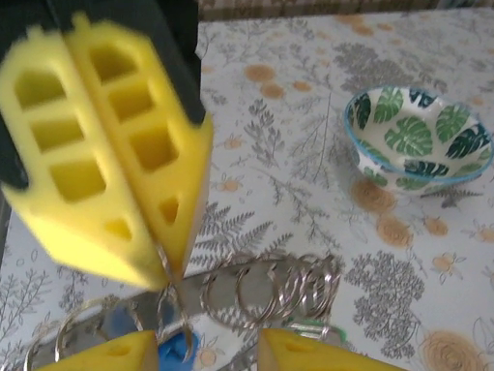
What's the horizontal offset of the green-leaf bowl at [421, 143] from the tool tip in this view in metres? Count right as positive.
0.212
